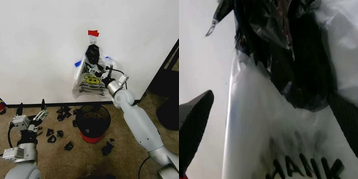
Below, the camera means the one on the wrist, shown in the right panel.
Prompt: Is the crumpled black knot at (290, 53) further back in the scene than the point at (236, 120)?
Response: No.

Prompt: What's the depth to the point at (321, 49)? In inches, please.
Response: 4.3 in.

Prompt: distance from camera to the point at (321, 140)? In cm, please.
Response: 13.6 cm.

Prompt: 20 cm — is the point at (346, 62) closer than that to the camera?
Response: Yes.

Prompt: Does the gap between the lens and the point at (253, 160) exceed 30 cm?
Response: No.

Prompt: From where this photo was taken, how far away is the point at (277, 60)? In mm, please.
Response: 117 mm.

